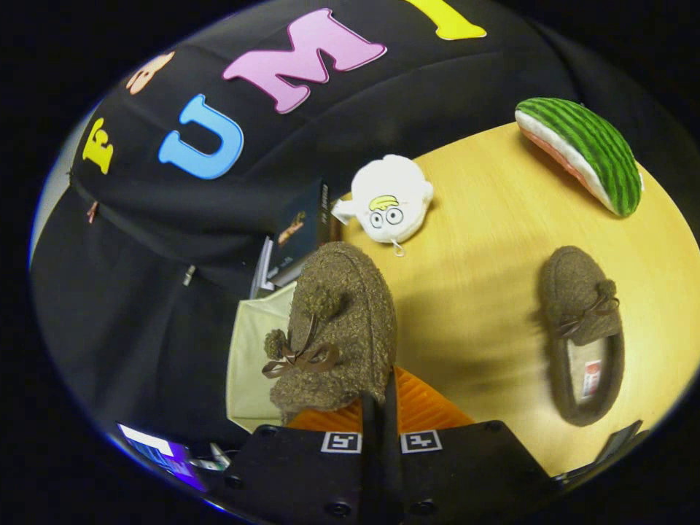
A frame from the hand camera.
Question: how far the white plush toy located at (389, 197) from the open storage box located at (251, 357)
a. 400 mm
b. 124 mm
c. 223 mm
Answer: a

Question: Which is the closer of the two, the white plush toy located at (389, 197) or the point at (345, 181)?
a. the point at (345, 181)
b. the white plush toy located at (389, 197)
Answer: b

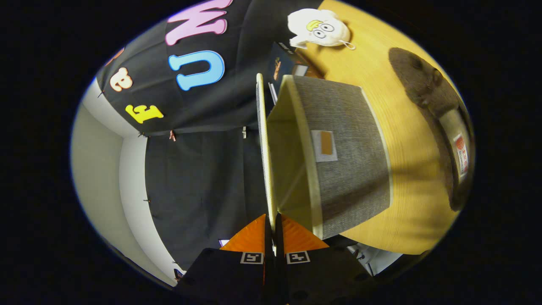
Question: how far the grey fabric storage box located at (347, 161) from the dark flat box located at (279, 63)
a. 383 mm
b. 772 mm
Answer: a

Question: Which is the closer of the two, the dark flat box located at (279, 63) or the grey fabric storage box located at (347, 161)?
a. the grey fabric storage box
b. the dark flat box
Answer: a

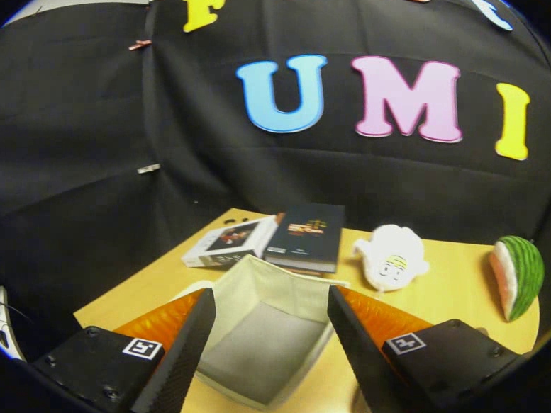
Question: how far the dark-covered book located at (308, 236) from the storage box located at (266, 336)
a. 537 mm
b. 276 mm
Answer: b

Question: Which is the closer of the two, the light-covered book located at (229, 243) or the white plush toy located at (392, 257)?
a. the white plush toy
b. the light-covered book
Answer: a

